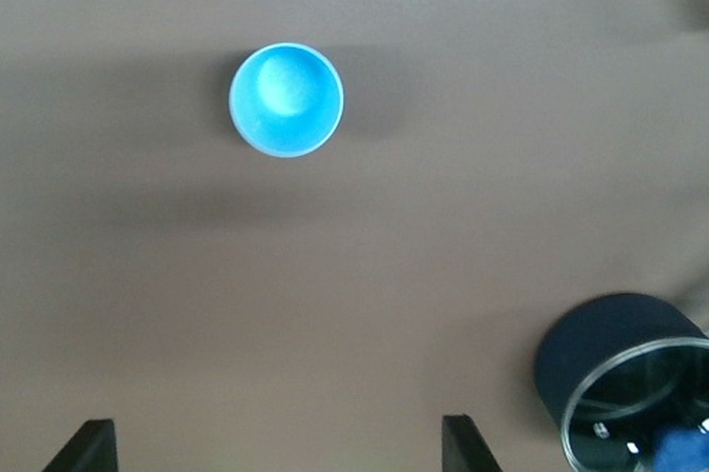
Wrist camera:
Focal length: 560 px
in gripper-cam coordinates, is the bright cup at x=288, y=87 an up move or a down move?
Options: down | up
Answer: up
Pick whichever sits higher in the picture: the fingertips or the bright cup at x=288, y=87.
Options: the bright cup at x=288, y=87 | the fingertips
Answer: the bright cup at x=288, y=87
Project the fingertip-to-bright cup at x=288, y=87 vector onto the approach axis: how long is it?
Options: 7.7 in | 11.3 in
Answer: 11.3 in
